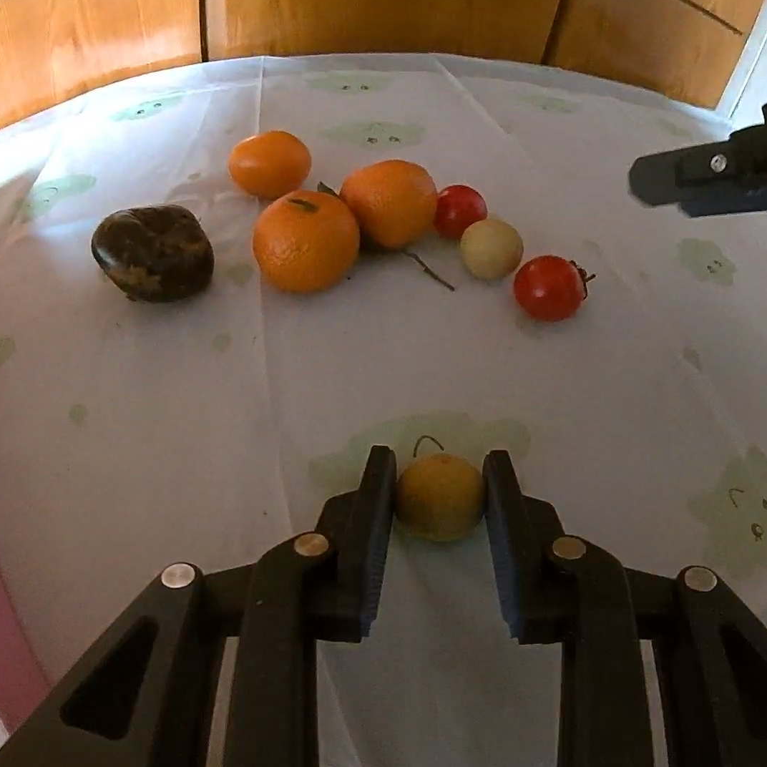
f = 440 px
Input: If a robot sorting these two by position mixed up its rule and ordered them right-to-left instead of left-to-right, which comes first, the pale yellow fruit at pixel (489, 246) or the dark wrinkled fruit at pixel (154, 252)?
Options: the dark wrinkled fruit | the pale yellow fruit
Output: the pale yellow fruit
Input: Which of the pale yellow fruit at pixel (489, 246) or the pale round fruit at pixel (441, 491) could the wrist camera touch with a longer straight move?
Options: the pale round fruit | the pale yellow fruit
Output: the pale yellow fruit
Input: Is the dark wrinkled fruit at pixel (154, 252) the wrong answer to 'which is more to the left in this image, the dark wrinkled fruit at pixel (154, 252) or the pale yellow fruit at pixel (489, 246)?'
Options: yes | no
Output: no
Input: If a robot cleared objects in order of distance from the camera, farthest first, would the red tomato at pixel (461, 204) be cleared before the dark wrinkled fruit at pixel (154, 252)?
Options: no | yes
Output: yes
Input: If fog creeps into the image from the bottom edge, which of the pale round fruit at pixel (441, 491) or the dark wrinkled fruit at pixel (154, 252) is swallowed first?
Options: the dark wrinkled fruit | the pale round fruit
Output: the pale round fruit
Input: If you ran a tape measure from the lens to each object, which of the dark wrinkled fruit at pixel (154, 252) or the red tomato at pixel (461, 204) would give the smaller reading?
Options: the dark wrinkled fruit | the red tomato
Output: the dark wrinkled fruit
